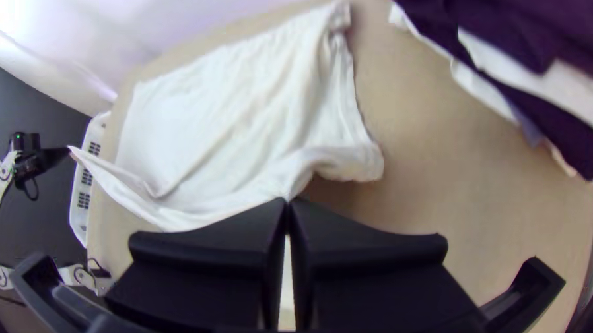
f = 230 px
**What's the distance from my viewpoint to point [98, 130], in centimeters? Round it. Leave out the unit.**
82

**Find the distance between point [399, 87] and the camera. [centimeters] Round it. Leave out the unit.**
24

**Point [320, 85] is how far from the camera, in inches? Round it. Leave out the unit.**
11

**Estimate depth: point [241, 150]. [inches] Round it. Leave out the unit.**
12

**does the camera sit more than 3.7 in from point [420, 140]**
Yes

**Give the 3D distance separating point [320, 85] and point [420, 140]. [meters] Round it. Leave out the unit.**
0.14

